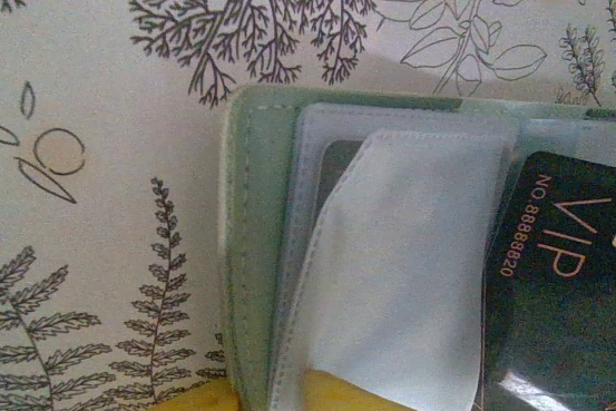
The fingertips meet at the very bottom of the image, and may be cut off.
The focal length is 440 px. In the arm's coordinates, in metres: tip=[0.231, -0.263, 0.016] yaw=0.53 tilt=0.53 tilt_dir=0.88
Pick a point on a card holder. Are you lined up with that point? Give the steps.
Card holder: pixel (248, 248)
Where the gripper would land: (271, 396)
Offset right in the image ≈ -0.004 m
Offset up in the image ≈ 0.033 m
Image right, in the arm's axes = (cos(yaw), sin(yaw)) = (cos(0.53), sin(0.53)) = (0.863, 0.506)
Image up, in the arm's axes = (-sin(yaw), cos(yaw)) = (-0.506, 0.863)
Move = offset right × image right + offset up × image up = -0.004 × (0.863, 0.506) + 0.033 × (-0.506, 0.863) = (-0.020, 0.026) m
Target = tip + move = (0.231, -0.263) + (-0.020, 0.026) = (0.211, -0.237) m
Distance to move = √((-0.020)² + 0.026²) = 0.033 m
Lined up (within 0.02 m)? 0.033 ≥ 0.02, so no
